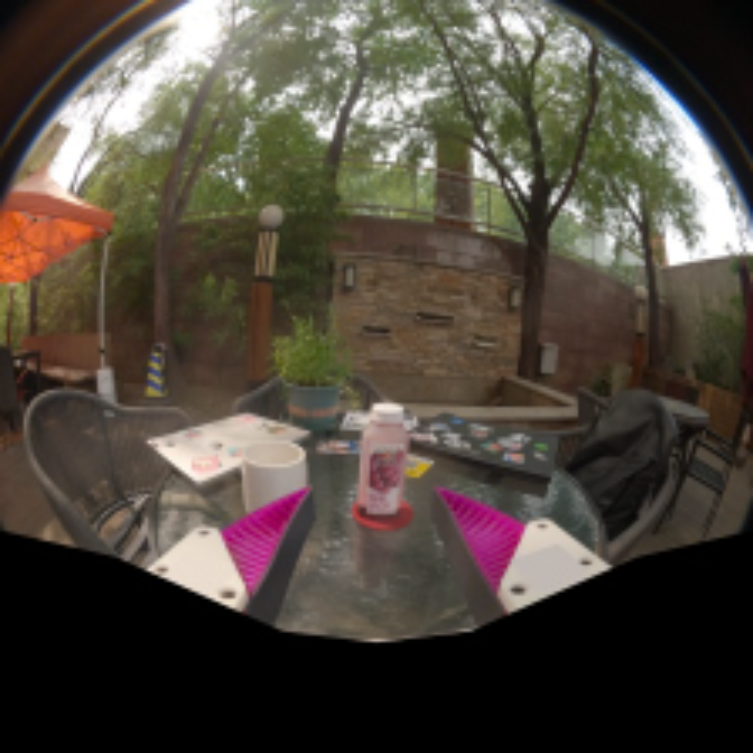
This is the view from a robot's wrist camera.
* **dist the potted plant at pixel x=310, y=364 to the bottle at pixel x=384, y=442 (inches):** 14.8
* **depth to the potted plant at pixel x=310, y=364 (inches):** 26.8
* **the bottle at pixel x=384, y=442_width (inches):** 2.2
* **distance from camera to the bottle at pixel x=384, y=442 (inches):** 14.3
